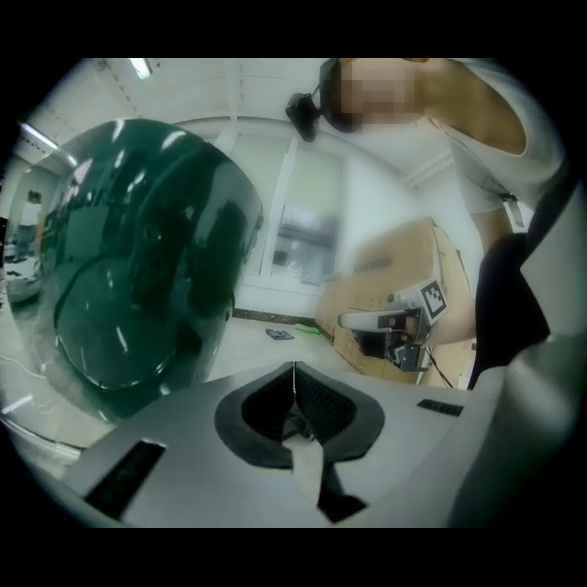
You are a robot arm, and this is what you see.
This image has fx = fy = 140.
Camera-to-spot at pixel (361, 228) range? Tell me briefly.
It's 153 cm away.
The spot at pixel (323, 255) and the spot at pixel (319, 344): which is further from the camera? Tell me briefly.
Farther: the spot at pixel (323, 255)
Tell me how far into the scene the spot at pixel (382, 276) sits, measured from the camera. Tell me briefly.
Approximately 51 cm.
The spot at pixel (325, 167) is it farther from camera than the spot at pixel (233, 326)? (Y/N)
Y.
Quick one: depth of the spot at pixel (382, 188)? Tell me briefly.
The camera is 158 cm from the spot at pixel (382, 188).
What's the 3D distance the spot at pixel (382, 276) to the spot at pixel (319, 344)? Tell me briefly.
Roughly 62 cm.
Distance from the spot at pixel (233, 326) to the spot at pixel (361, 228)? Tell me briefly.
About 178 cm apart.
